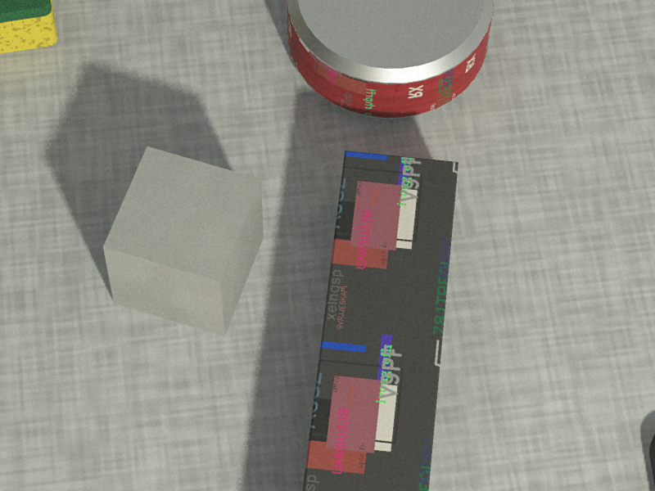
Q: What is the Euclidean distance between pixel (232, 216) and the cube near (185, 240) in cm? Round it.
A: 2 centimeters.
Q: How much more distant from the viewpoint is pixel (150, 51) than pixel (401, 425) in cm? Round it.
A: 12 centimeters.
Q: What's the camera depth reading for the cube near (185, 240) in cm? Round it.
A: 71 centimeters.
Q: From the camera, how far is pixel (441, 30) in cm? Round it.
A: 78 centimeters.
